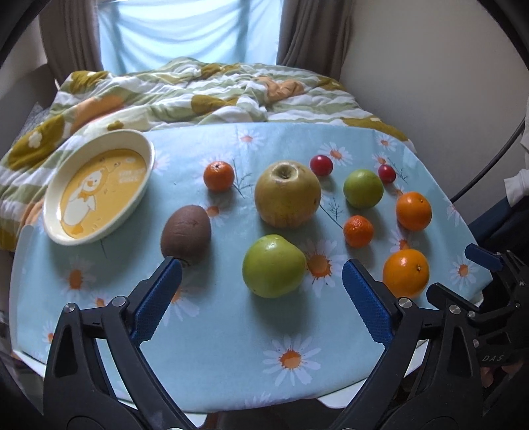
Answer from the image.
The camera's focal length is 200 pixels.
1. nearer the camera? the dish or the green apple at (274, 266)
the green apple
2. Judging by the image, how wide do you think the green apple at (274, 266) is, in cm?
about 5.2 cm
